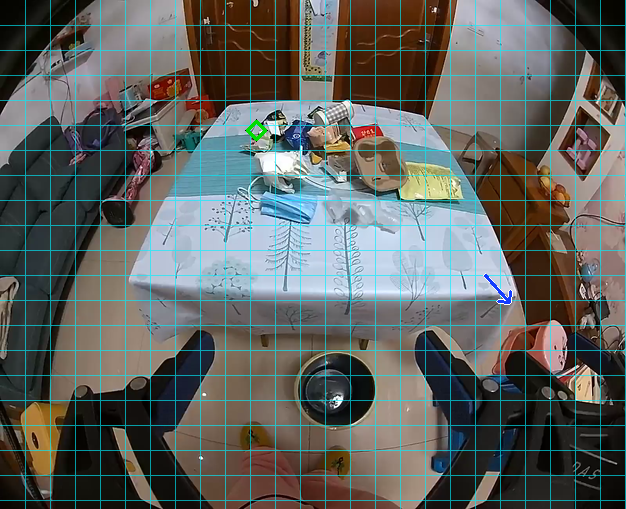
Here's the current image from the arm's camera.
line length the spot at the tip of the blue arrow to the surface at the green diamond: 677 mm.
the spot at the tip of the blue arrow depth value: 323 mm.
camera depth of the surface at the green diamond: 534 mm.
